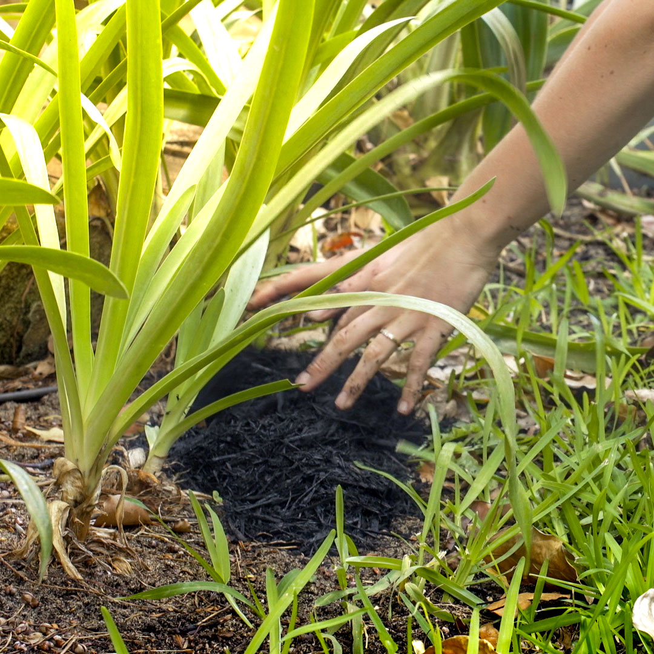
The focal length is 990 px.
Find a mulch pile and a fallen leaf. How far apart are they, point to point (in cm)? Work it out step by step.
Mulch pile: at (300, 455), depth ≈ 72.2 cm
Fallen leaf: at (537, 556), depth ≈ 63.3 cm
Gap in the image plane ≈ 16.4 cm
Depth gap = 72.2 − 63.3 = 8.9 cm
Total distance = √(gap in the image plane² + depth gap²) = √(16.4² + 8.9²) = 18.7 cm
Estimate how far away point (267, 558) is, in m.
0.642
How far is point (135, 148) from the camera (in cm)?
57.3
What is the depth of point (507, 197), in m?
0.741
